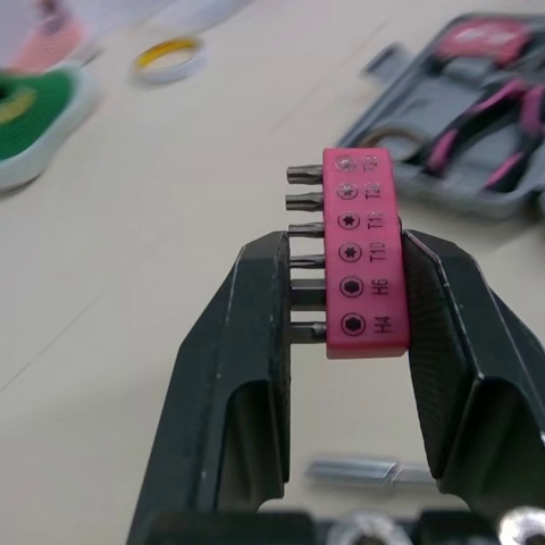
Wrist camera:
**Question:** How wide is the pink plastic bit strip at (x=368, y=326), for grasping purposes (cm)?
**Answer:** My estimate is 1.5 centimetres.

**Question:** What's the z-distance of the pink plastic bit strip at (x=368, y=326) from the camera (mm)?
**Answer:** Depth: 84 millimetres.

